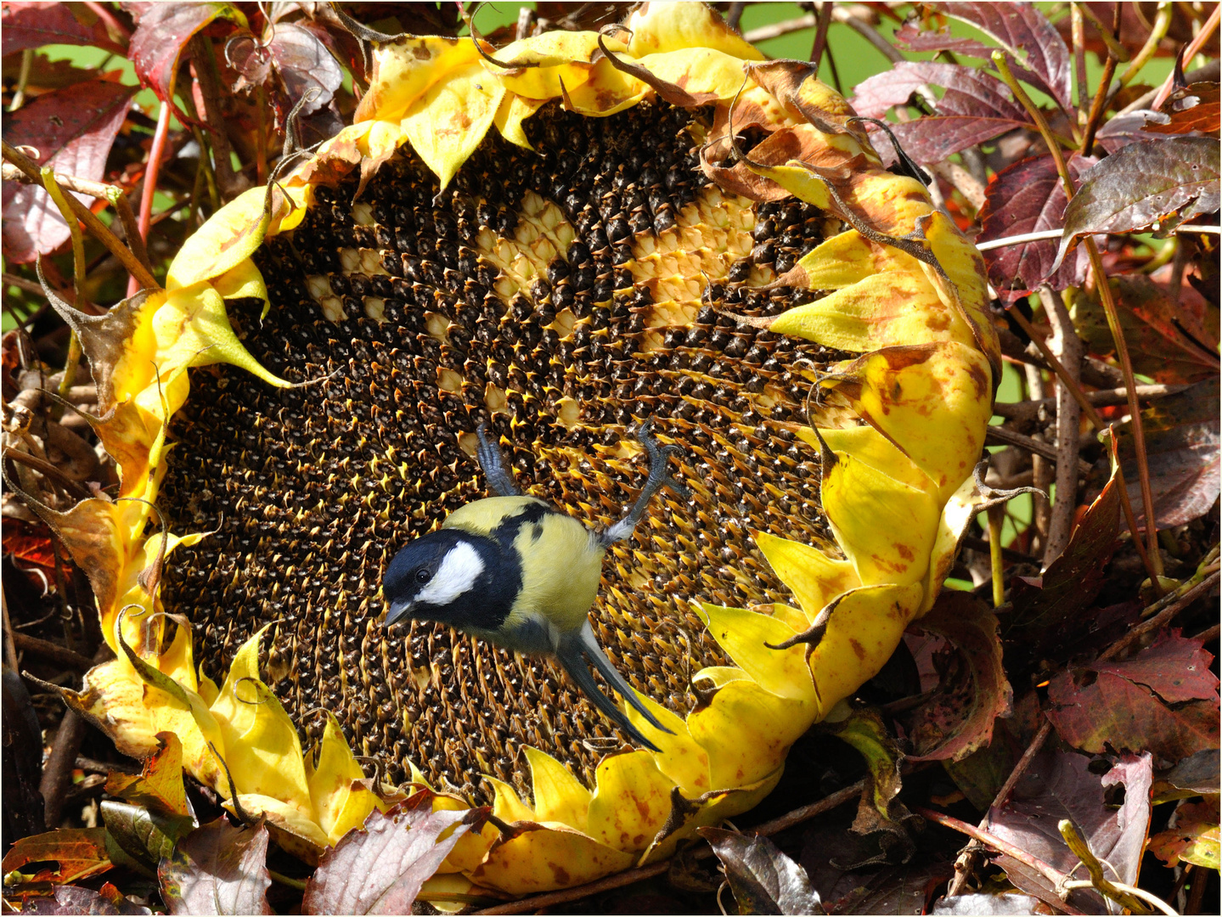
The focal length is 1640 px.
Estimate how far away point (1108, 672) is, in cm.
48.5
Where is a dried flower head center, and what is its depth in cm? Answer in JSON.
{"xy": [551, 376], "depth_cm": 49.7}
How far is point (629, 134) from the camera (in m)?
0.485
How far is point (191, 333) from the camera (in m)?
0.509
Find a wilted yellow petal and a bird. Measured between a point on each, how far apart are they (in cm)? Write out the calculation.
Wilted yellow petal: pixel (876, 317), depth ≈ 46.1 cm
Bird: pixel (525, 574), depth ≈ 47.6 cm
Gap in the image plane ≈ 12.4 cm
Depth gap = 47.6 − 46.1 = 1.5 cm
Total distance = √(gap in the image plane² + depth gap²) = √(12.4² + 1.5²) = 12.5 cm
